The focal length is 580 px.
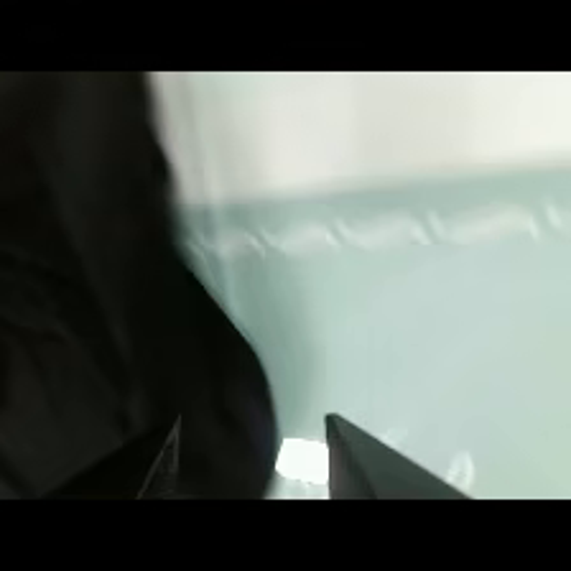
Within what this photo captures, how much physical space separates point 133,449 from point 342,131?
136 millimetres

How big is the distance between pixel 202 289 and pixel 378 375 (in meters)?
0.09

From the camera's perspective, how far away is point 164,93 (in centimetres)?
25.7

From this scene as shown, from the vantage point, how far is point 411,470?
0.15 metres

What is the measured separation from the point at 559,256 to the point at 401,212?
0.174 ft

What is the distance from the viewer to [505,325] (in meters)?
0.20

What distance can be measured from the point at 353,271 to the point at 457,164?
55 millimetres

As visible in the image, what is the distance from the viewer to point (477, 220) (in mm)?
194

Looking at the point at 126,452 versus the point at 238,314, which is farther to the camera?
the point at 238,314

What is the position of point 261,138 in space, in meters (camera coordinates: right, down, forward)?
(0.005, -0.072, 0.237)

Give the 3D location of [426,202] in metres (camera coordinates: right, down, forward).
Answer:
(0.062, -0.040, 0.203)

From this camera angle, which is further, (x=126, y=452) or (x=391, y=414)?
(x=391, y=414)

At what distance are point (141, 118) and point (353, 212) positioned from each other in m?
0.11

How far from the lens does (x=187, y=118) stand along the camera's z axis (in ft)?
0.84

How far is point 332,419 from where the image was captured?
18.9cm

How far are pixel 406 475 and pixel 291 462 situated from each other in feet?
0.47

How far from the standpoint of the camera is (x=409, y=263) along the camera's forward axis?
0.21 m

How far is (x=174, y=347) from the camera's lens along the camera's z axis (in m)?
0.27

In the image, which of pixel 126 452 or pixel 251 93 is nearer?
pixel 126 452

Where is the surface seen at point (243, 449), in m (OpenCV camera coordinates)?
(-0.002, 0.063, 0.278)

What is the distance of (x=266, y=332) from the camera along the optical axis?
10.37 inches
